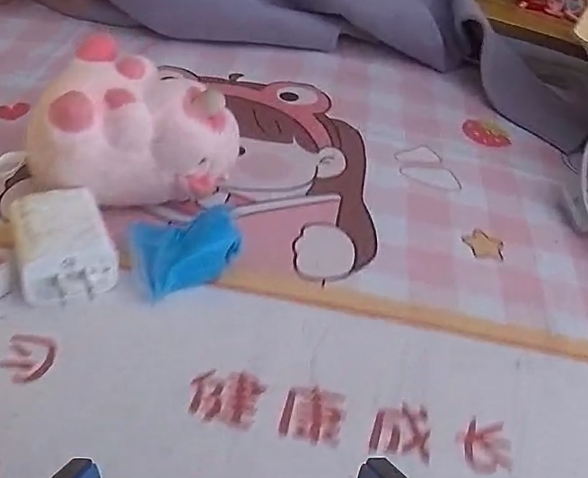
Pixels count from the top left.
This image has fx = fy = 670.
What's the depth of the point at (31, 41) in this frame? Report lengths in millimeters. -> 497 mm
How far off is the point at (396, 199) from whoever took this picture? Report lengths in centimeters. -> 39.2 cm
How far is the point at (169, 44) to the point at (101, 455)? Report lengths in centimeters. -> 36.9 cm
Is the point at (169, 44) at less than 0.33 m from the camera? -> no
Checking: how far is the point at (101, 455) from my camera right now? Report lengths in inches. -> 9.2 in
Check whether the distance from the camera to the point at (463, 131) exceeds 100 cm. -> no
